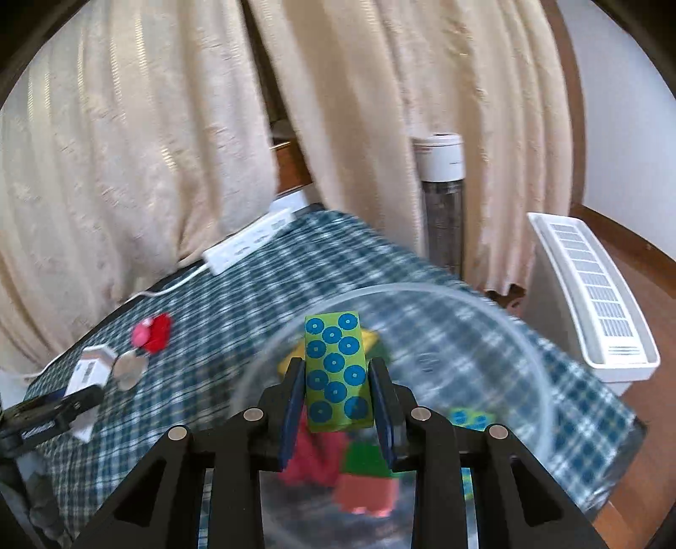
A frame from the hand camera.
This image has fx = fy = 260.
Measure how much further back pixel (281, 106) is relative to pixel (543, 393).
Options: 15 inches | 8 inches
15 inches

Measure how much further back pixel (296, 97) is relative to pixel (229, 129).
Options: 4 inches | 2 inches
4 inches

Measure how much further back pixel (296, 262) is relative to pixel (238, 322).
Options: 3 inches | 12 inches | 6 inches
3 inches

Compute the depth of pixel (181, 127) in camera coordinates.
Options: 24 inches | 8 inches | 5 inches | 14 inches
14 inches

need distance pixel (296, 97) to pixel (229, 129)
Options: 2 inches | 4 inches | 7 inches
7 inches

